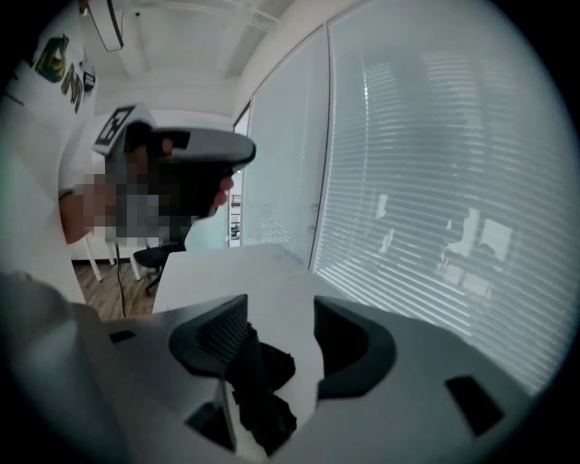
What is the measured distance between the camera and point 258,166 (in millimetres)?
1182

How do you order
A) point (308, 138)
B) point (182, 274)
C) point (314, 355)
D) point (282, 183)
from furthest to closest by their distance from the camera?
point (282, 183) → point (308, 138) → point (182, 274) → point (314, 355)

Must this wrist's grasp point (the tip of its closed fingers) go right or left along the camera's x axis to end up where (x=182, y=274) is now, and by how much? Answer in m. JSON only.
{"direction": "left", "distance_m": 0.391}

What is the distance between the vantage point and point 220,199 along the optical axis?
0.501 feet

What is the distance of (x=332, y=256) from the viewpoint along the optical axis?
1.947ft

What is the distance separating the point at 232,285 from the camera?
411 millimetres

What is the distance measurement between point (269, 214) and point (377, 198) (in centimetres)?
79.7

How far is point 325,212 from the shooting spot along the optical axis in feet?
1.99

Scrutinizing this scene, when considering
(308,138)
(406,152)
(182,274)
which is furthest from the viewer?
(308,138)

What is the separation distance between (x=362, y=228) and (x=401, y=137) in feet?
1.11

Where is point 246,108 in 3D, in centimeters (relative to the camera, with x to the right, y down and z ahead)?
(-64.5, -179.8, 156.8)

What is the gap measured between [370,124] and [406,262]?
19.35 inches

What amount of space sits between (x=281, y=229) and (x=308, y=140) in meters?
0.58

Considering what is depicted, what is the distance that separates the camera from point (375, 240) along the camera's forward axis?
43.1 cm

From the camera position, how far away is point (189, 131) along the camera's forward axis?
9.4cm

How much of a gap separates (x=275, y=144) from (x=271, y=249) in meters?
0.76

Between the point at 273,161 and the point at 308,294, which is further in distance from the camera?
the point at 273,161

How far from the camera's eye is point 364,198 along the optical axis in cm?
45.0

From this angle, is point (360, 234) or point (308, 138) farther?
point (308, 138)

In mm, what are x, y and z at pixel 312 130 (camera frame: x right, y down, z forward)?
(116, -520, 612)

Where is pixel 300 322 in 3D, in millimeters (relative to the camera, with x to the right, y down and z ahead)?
(27, 232, 307)

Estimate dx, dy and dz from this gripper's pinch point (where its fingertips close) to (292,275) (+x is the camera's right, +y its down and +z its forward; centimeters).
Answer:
(1.6, 11.7, 39.7)

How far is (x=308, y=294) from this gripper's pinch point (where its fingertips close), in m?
0.34

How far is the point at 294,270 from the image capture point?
1.756 feet

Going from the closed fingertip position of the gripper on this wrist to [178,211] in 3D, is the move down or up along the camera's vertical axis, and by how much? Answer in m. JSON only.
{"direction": "up", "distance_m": 0.074}

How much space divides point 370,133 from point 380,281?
0.53 metres

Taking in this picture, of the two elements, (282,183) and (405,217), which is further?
(282,183)
